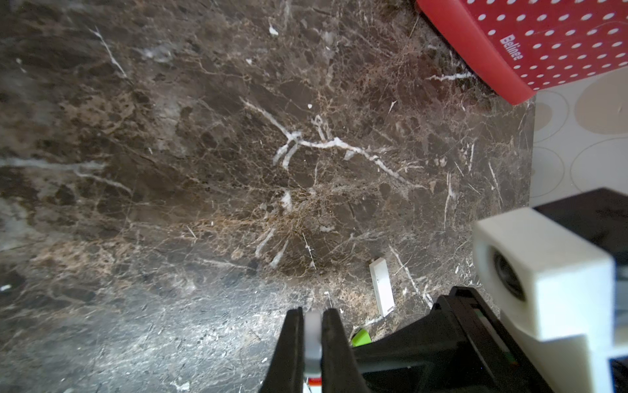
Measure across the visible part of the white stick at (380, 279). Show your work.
Real size ≈ 5.9 cm
Edge pixels: (376, 259), (387, 314)
Apparent size = √((387 − 376)² + (314 − 259)²) = 56 px
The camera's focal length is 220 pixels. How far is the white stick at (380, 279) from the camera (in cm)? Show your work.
Depth = focal length × real size / apparent size = 220 × 5.9 / 56 = 23.2 cm
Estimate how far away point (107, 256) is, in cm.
12.6
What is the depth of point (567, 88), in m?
0.44
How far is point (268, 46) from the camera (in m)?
0.17
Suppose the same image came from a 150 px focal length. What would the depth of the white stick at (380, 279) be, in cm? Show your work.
Depth = focal length × real size / apparent size = 150 × 5.9 / 56 = 15.8 cm
